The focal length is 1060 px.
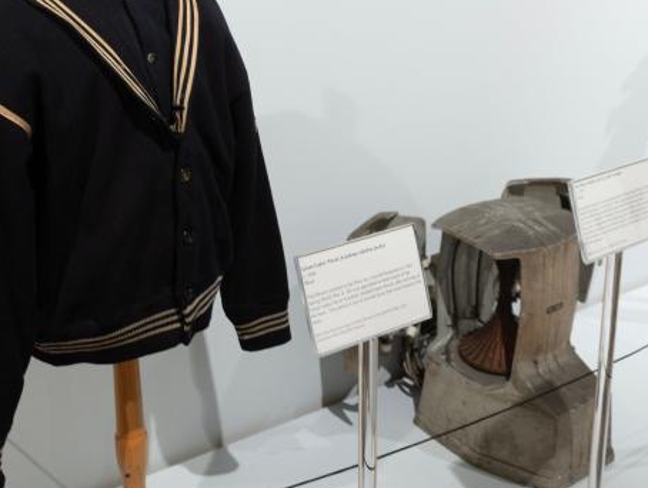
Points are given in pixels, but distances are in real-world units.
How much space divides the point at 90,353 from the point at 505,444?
3.55 ft

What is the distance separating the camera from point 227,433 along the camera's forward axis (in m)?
2.62

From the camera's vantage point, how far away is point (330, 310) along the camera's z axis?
4.72ft

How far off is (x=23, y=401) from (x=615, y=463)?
1.35 meters

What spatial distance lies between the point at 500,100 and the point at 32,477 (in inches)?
55.5

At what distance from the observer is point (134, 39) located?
1.60 metres

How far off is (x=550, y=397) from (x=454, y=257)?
399 mm

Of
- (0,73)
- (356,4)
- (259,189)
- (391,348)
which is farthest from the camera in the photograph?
(391,348)

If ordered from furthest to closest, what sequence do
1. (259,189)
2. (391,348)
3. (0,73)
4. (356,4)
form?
1. (391,348)
2. (356,4)
3. (259,189)
4. (0,73)

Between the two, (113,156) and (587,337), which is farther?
(587,337)

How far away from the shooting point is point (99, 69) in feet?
5.19

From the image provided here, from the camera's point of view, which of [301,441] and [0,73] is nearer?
[0,73]

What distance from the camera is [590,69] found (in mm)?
2877

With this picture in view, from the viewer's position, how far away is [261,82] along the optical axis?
229cm

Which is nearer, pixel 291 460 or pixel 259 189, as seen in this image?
pixel 259 189

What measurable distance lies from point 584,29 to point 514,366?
1.02 m

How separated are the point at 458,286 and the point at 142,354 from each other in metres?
0.98

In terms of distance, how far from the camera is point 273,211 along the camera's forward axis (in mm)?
1911

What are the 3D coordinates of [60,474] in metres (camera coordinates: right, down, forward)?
(-0.55, 0.49, 2.40)

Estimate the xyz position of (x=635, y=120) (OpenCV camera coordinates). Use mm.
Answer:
(929, -367, 3070)

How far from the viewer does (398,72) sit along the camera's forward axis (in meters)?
2.49

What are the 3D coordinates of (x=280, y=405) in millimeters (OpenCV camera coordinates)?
(-102, 396, 2676)

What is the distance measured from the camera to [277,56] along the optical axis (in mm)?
2287
